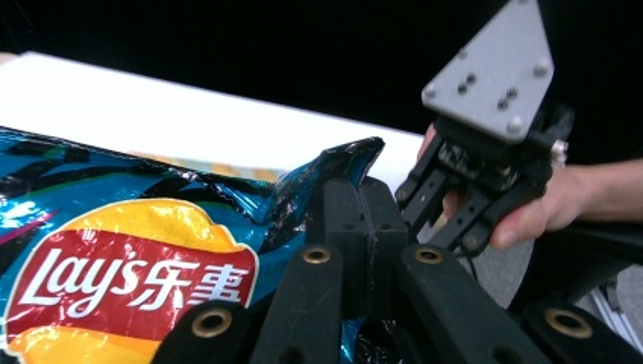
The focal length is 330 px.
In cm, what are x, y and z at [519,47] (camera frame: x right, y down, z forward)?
(10.8, -7.3, 17.8)

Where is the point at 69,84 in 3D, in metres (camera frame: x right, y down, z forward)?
(-0.288, -0.112, 0.372)

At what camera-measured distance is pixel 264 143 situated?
1.173 ft

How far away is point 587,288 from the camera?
0.385 m

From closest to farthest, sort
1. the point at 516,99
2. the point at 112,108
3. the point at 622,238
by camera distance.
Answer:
1. the point at 516,99
2. the point at 622,238
3. the point at 112,108

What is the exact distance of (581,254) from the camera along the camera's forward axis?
1.126ft

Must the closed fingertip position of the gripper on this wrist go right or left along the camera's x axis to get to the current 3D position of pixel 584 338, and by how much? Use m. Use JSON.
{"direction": "right", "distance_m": 0.031}

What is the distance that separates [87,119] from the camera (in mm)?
337

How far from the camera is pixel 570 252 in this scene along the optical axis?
0.348 m

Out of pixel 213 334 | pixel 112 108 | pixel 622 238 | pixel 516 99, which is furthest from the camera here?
pixel 112 108

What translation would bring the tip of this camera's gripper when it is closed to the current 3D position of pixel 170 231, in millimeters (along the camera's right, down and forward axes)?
(-74, 14, 27)

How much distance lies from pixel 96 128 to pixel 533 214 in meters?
0.389

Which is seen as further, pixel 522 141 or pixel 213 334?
pixel 522 141

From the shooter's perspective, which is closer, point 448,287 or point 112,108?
point 448,287

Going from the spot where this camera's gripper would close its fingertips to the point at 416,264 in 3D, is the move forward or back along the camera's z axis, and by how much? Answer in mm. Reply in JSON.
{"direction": "back", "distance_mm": 44}

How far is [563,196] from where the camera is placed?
0.252 m

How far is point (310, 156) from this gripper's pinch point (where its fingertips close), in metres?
0.244

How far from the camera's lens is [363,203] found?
0.098 meters

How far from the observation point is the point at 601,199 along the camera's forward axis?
0.274 meters

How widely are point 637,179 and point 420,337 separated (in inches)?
12.77

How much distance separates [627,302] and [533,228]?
4.425ft

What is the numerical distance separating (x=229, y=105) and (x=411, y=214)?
0.890 feet

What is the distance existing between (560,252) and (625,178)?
0.375 ft

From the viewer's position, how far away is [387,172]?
1.165ft

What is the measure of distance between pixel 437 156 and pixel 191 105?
0.288m

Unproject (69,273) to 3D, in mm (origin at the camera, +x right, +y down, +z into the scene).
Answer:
(-90, 33, 116)
